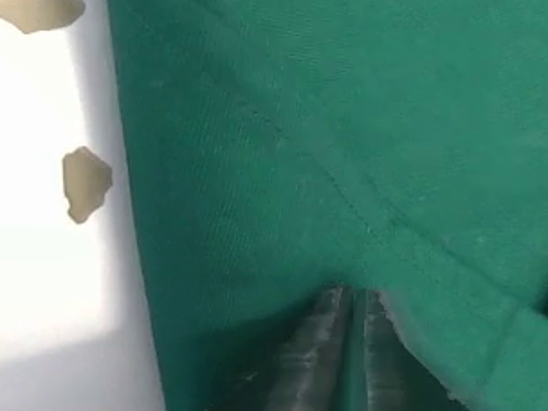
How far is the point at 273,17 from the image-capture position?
13.7 centimetres

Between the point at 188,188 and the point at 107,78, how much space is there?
0.02 meters

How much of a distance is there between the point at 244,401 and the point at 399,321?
72 mm

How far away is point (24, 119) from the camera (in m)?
0.12

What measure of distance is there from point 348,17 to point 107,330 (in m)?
0.08

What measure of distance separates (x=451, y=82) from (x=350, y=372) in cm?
8.8

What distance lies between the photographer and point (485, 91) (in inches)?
6.63

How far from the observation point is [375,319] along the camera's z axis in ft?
0.39

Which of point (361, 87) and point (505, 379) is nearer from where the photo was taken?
point (361, 87)

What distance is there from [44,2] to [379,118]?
0.229ft

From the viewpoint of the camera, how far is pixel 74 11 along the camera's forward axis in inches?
4.68

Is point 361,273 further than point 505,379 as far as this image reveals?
No

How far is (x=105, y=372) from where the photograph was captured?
0.13 meters

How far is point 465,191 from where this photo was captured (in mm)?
167

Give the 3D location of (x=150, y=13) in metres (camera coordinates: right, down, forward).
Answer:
(-0.020, -0.032, 0.122)

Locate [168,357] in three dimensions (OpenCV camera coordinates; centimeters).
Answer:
(-1.8, 2.7, 13.0)

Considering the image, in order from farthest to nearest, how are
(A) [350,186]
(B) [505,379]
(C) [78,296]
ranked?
1. (B) [505,379]
2. (A) [350,186]
3. (C) [78,296]

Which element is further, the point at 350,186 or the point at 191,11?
the point at 350,186

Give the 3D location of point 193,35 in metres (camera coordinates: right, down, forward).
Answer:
(-0.013, -0.030, 0.124)

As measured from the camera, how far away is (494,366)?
0.575 feet

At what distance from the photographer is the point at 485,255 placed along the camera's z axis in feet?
0.57

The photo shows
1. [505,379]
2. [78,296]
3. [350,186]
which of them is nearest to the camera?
[78,296]

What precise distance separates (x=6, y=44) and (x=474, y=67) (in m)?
0.10
